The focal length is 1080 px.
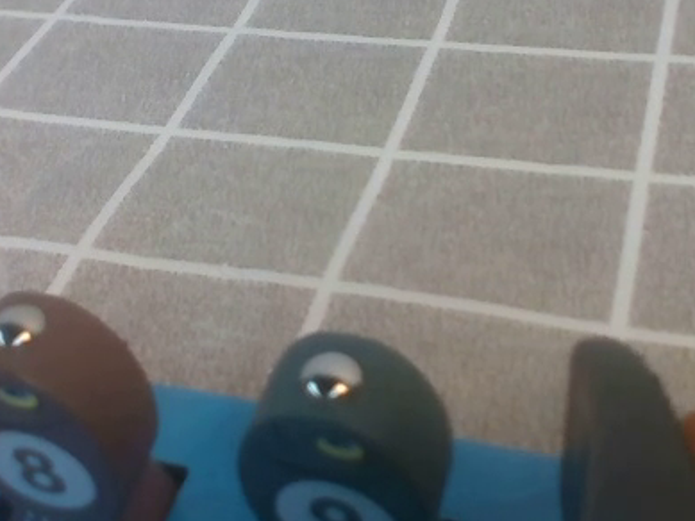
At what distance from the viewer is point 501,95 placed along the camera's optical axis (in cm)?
22.5

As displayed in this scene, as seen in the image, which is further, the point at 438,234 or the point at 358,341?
the point at 438,234

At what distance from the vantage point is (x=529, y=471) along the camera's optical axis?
0.151 m

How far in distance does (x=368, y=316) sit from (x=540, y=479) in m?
0.045

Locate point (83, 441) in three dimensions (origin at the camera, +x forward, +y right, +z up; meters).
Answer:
(0.132, -0.032, -0.022)

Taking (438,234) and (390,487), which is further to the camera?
(438,234)

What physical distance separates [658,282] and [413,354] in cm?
4.3

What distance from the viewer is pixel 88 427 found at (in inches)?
5.14

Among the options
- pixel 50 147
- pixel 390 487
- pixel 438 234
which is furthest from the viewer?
pixel 50 147

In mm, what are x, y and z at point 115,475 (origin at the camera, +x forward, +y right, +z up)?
(137, -29, -27)

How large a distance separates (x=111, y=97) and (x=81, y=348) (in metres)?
0.122

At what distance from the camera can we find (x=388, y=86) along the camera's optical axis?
0.233m

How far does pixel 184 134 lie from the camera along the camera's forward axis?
0.229 metres

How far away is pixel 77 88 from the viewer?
0.246 metres

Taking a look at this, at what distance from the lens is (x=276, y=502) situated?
5.12 inches

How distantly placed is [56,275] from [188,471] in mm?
59

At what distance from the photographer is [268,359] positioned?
17.8 centimetres

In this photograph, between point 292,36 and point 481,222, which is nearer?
point 481,222

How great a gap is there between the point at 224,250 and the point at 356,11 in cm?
8.5

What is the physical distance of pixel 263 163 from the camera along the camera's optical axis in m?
0.218

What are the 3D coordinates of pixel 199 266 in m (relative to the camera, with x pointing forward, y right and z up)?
(0.197, -0.027, -0.001)

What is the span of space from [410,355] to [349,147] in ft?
0.193

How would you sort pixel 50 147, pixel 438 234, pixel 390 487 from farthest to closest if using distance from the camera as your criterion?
pixel 50 147, pixel 438 234, pixel 390 487
